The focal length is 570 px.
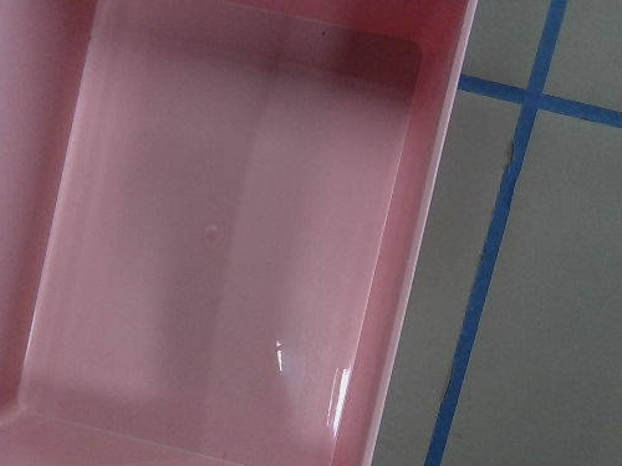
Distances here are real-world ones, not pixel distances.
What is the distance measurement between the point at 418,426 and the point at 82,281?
9.80 inches

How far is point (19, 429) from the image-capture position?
1.266 feet

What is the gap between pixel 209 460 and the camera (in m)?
0.40

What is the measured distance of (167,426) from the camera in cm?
39.9

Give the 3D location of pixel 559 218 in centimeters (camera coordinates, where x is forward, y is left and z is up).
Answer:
(38.0, -16.3, 1.0)

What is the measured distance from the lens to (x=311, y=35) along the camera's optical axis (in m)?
0.38

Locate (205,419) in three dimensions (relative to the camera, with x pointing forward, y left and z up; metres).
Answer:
(0.398, 0.072, -0.127)

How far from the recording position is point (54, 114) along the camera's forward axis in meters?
0.37

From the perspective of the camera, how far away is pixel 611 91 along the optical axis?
373 millimetres

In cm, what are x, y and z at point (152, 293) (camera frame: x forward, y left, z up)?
(39.4, 10.8, -4.2)

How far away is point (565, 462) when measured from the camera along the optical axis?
391mm

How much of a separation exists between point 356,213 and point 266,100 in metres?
0.10

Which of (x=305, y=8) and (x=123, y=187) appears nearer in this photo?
(x=305, y=8)

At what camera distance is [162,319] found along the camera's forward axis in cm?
39.5

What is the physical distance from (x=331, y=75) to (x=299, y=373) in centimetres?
20.1

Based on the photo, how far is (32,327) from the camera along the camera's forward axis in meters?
0.40

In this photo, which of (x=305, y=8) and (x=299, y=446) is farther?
(x=299, y=446)

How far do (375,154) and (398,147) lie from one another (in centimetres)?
1.6

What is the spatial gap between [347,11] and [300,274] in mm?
172

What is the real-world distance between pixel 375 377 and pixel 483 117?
18.5 centimetres
